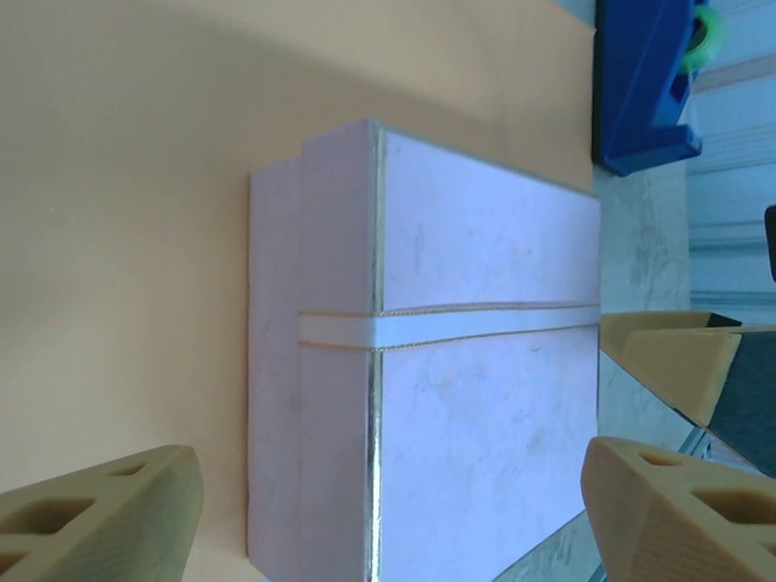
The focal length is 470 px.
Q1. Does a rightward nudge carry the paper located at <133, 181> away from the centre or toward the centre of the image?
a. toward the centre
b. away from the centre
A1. a. toward the centre

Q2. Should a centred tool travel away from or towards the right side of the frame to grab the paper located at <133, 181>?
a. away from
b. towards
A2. a. away from

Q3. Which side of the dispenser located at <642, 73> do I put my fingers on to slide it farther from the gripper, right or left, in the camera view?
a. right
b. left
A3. b. left

